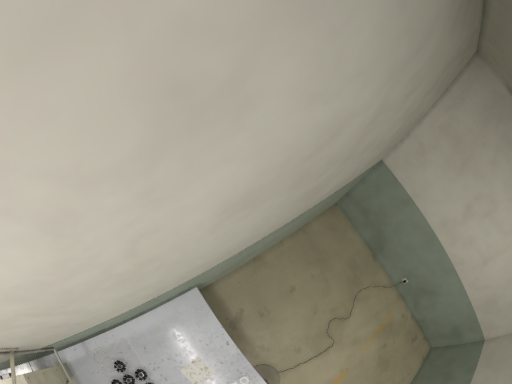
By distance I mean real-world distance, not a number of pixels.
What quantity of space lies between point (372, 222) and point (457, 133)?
1.617 meters

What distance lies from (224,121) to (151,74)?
115 millimetres

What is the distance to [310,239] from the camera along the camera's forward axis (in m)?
2.656

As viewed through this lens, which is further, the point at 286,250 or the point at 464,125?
the point at 286,250

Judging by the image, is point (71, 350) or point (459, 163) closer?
point (71, 350)

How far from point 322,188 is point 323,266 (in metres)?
1.728

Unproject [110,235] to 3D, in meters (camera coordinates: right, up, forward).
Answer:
(-0.228, -0.068, 0.285)

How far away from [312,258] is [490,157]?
230.4cm

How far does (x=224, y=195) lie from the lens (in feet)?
1.416

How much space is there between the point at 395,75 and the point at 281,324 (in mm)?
2332

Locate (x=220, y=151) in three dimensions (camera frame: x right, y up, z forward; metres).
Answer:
(-0.049, 0.056, 0.295)

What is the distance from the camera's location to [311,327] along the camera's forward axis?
2.063 meters

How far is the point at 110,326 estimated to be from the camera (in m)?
1.043

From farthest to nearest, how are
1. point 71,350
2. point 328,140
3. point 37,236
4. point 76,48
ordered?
point 71,350, point 328,140, point 37,236, point 76,48

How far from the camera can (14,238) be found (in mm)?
141

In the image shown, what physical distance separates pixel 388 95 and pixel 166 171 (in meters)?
0.619

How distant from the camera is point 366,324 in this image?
2205 mm

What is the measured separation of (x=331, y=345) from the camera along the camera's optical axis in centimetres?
198.4

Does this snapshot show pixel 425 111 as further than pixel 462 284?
No

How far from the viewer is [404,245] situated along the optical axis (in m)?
2.307

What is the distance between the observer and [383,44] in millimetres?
276

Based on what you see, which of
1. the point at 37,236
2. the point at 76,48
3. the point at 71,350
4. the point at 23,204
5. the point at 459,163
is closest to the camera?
the point at 76,48

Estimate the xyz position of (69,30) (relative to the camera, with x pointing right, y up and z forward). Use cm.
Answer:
(-11.3, 9.8, 7.1)
